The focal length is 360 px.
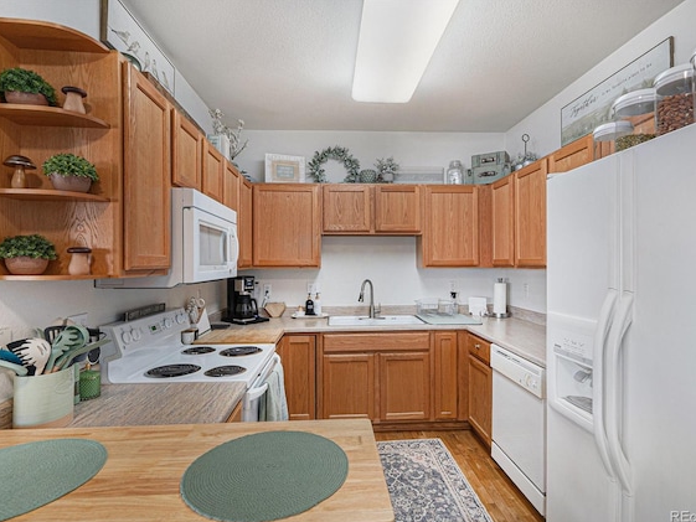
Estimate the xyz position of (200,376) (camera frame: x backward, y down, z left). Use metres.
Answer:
(-1.68, 0.53, 0.68)

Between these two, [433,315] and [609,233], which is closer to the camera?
[609,233]

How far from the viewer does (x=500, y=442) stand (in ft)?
7.73

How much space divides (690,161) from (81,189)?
183 centimetres

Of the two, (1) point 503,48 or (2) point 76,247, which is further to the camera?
(1) point 503,48

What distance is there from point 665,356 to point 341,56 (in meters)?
2.20

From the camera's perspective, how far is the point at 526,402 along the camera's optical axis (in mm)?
2032

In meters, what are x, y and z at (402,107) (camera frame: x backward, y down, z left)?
(-3.02, -1.27, -0.45)

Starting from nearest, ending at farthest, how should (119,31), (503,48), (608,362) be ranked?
(608,362) < (119,31) < (503,48)

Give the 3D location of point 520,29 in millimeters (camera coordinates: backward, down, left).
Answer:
(-2007, -1283, -955)

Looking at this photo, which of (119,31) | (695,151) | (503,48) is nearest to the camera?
(695,151)

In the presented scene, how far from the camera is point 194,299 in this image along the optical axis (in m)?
2.61

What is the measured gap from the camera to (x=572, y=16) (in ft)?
6.24

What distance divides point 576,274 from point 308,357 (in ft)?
6.65

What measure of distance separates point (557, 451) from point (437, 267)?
1907mm

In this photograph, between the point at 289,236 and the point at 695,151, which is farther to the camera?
the point at 289,236

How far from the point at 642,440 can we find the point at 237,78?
2.90 m

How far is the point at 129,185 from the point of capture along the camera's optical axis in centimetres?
133

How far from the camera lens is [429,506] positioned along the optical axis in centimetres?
205

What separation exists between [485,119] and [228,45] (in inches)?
89.2

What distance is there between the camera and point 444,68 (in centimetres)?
242

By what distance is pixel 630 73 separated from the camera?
2.12 m

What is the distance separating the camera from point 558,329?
1.58 metres
